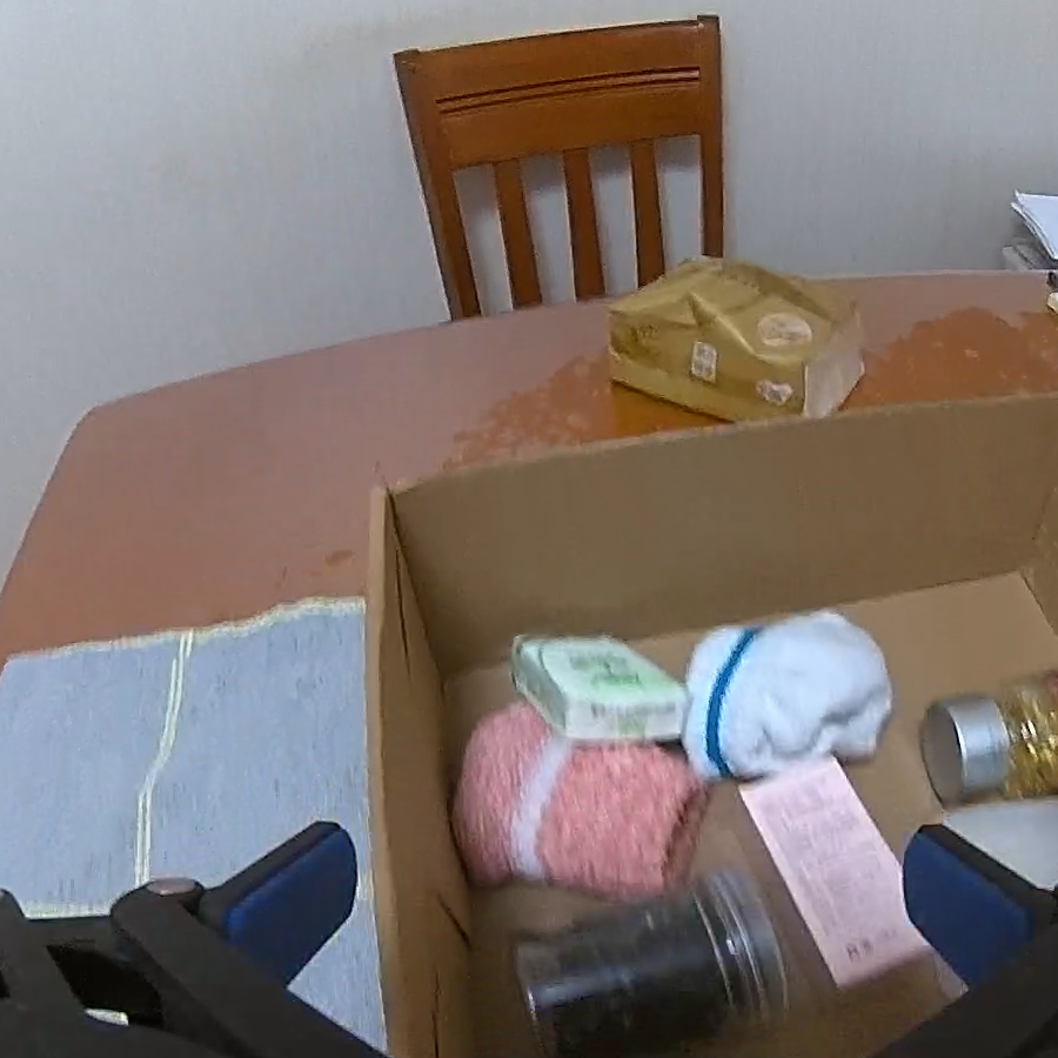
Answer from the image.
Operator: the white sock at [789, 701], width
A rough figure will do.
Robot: 77 mm
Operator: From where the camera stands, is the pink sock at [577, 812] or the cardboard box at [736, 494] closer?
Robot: the pink sock
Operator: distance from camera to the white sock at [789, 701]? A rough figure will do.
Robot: 297 mm
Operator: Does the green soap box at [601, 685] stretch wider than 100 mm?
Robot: no
